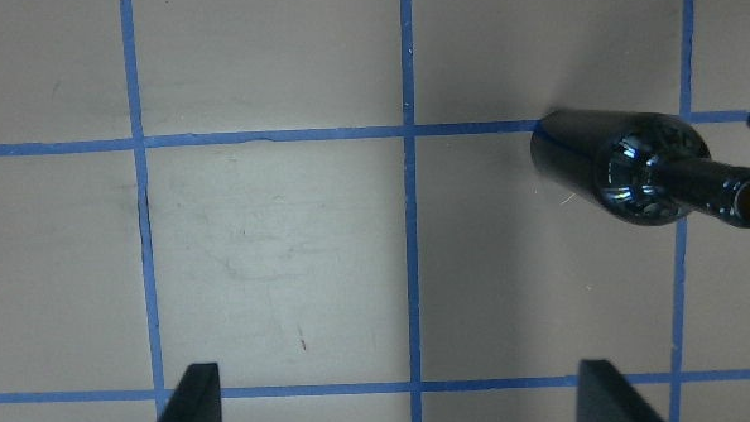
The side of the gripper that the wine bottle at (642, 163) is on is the right.
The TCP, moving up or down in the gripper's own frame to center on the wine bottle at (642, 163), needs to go 3.8 centimeters up.
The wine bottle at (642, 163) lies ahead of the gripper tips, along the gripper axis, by 19.2 centimeters.
